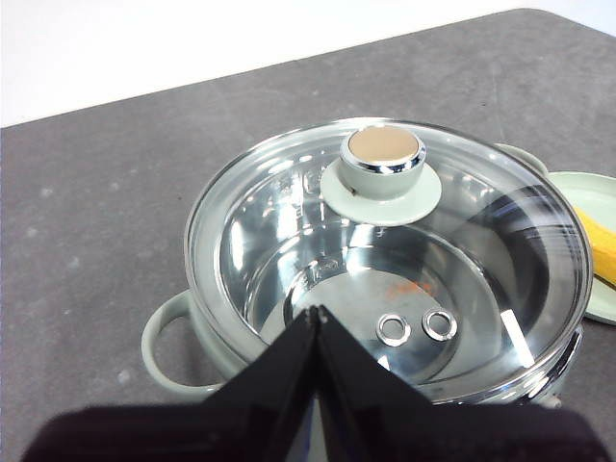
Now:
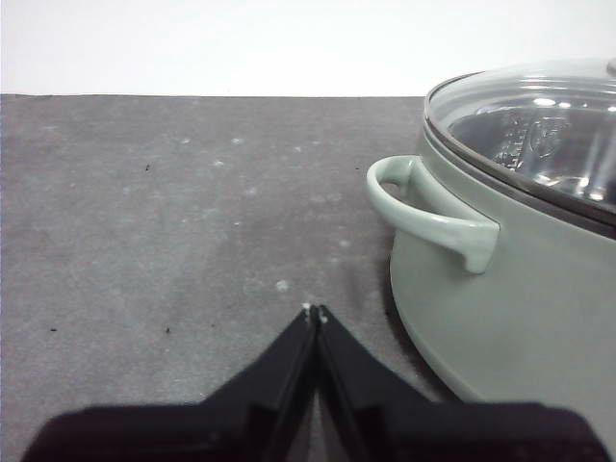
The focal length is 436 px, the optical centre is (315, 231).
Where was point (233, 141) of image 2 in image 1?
[42, 193]
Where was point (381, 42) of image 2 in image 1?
[175, 29]
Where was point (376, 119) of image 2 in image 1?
[192, 121]
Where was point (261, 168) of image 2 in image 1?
[80, 227]
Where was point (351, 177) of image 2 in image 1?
[175, 214]
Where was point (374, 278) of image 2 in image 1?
hidden
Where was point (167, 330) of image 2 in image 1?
out of view
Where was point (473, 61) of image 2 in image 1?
[274, 28]
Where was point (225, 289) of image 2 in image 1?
[70, 400]
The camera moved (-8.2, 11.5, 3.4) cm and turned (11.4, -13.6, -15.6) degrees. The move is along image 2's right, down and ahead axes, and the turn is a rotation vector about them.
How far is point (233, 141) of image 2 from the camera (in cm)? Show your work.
Match in image 1: (42, 193)
Lens distortion: small
With the camera's turn undone = (42, 193) rotated by (-11.4, 13.6, 15.6) degrees = (177, 228)
Shift in y = 228 - 141 = 87 px
Pixels from centre = 228 - 231 = -3 px
Depth = (focal length * move down - pixels from centre * move ahead) / shift = (436 * 11.5 - (-3) * 3.4) / 87 = (5014 - (-10.2)) / 87 = 5024.2 / 87 = 57.7 cm
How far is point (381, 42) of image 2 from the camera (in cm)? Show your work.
Match in image 1: (175, 29)
Lens distortion: small
With the camera's turn undone = (175, 29) rotated by (-11.4, 13.6, 15.6) degrees = (330, 117)
Shift in y = 117 - 42 = 75 px
Pixels from centre = 117 - 231 = -114 px
Depth = (focal length * move down - pixels from centre * move ahead) / shift = (436 * 11.5 - (-114) * 3.4) / 75 = (5014 - (-387.6)) / 75 = 5401.6 / 75 = 72.0 cm
